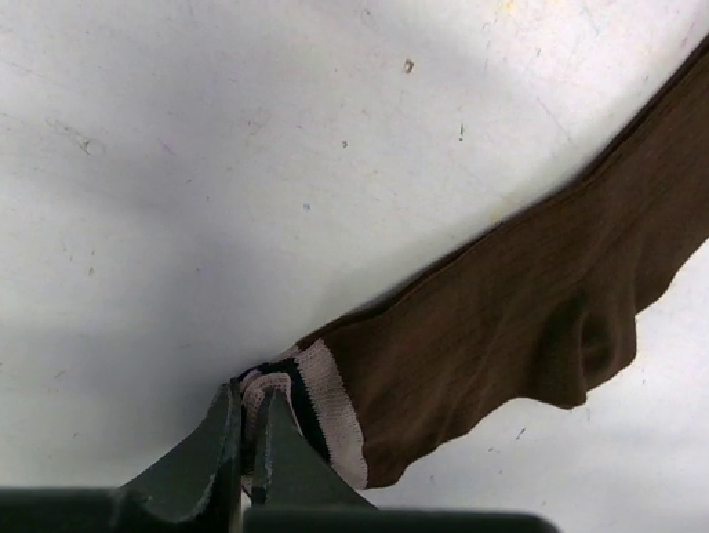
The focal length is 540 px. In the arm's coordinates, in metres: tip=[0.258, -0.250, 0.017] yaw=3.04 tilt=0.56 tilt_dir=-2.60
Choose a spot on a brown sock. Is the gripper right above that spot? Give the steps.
Brown sock: at (524, 314)
Spot straight below the gripper: (245, 381)
Error right in the image ~ 0.099 m
Error up in the image ~ 0.004 m
Image right, in the arm's axes = (cos(yaw), sin(yaw)) = (cos(3.04), sin(3.04)) = (-0.995, 0.101)
Image up, in the arm's axes = (-sin(yaw), cos(yaw)) = (-0.101, -0.995)
Move = error right * image right + error up * image up = 0.099 * (-0.995, 0.101) + 0.004 * (-0.101, -0.995) = (-0.099, 0.006) m
New position = tip + move = (0.258, -0.250) + (-0.099, 0.006) = (0.159, -0.244) m
Length of the move = sqrt((-0.099)**2 + 0.006**2) = 0.099 m
Lined up (within 0.02 m)? 0.099 >= 0.02, so no
